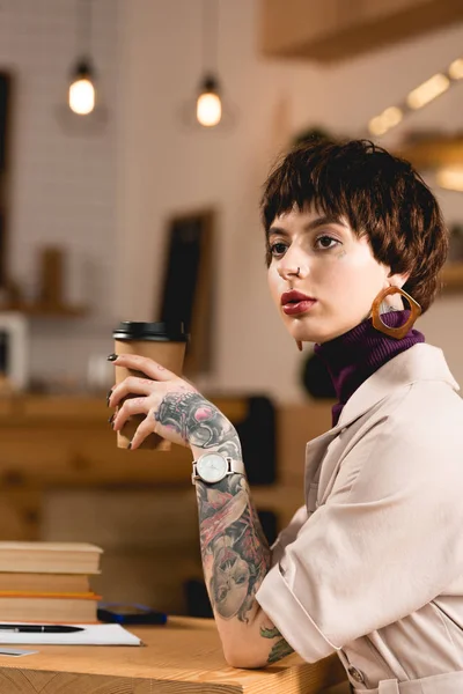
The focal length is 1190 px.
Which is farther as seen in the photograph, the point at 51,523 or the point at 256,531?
the point at 51,523

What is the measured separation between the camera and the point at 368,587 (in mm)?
1330

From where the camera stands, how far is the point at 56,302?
7.30 m

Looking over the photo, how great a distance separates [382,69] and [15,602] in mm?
4016

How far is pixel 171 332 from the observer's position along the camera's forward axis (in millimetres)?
1521

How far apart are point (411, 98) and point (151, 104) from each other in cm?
364

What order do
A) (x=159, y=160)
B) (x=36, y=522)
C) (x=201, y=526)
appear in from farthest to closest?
(x=159, y=160) → (x=36, y=522) → (x=201, y=526)

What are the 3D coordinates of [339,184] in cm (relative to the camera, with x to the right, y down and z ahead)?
(14, -20, 149)

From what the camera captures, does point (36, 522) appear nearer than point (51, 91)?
Yes

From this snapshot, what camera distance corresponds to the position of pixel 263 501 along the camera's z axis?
15.3ft

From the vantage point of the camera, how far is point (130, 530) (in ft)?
12.5

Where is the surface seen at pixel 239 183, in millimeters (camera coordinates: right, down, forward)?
(40, -873, 6324)

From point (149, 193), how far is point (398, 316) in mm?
5992

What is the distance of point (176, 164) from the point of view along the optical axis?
7008mm

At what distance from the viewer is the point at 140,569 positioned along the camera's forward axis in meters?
3.77

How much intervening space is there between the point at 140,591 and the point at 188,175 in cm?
362

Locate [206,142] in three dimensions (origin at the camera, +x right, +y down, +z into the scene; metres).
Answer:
(-0.14, -1.15, 6.68)

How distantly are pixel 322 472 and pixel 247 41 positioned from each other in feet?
16.8

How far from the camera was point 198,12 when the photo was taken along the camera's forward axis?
6820 millimetres

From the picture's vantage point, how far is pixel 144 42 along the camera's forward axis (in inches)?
297

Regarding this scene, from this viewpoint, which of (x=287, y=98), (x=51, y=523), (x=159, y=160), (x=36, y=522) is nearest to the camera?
(x=51, y=523)

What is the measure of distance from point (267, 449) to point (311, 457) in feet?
11.2

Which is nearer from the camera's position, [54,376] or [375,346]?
[375,346]
